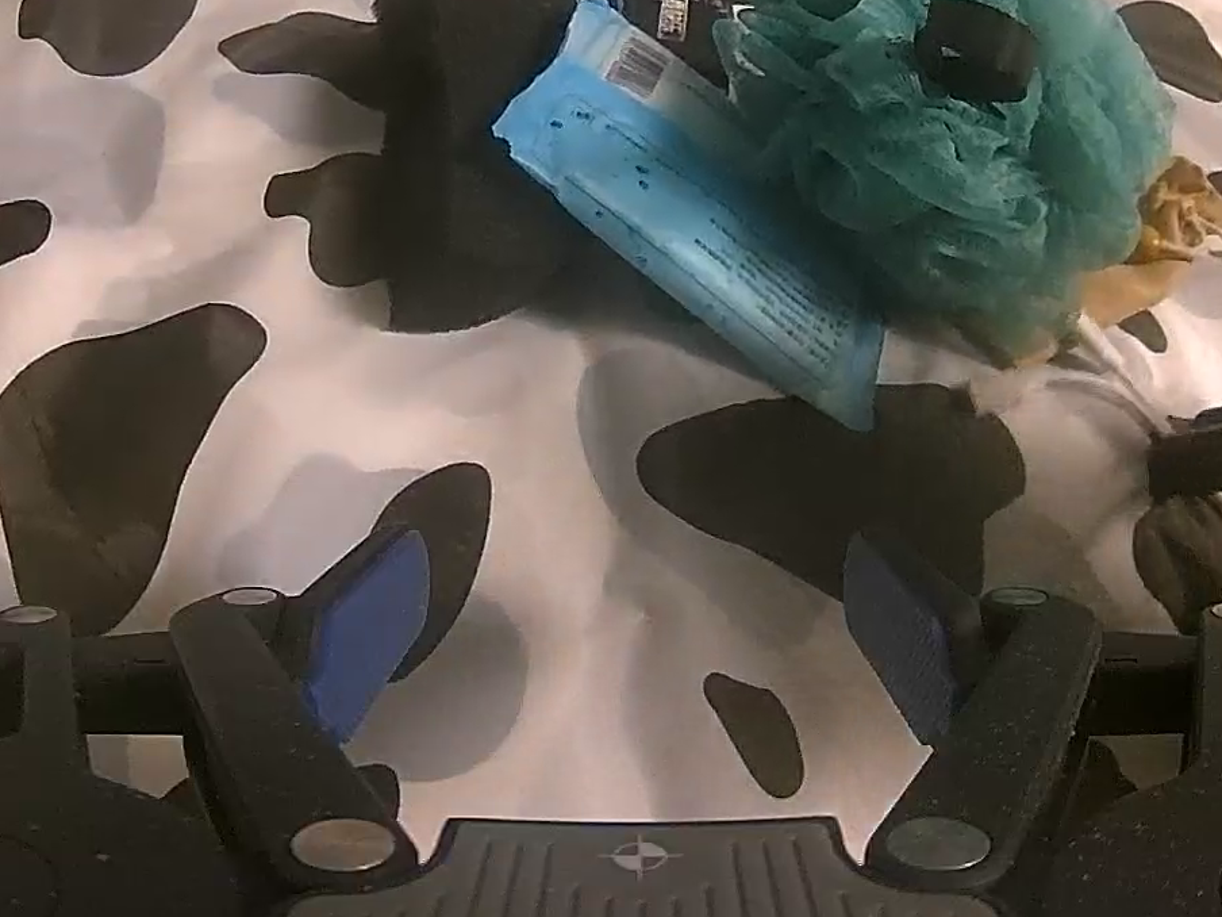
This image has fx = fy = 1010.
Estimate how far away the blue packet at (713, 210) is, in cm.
28.2
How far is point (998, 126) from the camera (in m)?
0.23
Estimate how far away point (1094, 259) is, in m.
0.26
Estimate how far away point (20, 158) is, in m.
0.28
